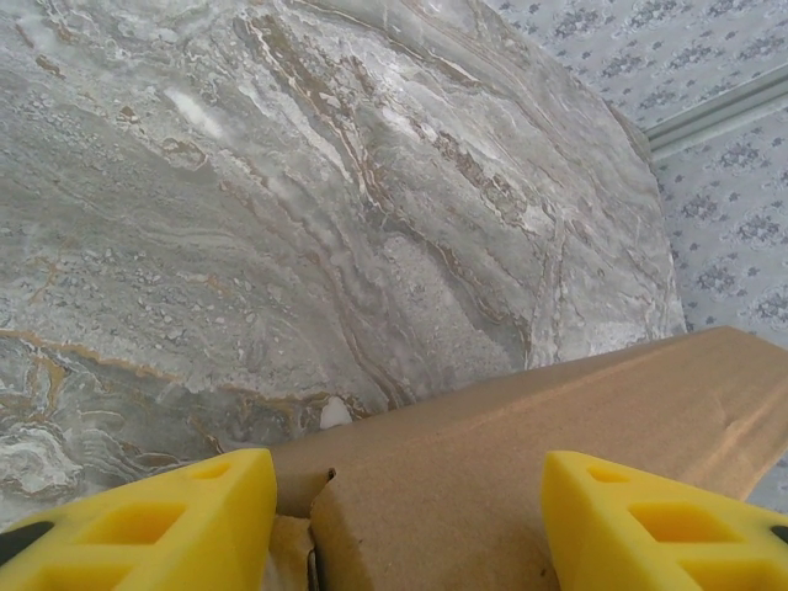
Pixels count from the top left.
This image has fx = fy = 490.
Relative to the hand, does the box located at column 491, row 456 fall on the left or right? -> right
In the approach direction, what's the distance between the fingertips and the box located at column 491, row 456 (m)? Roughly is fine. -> 0.02
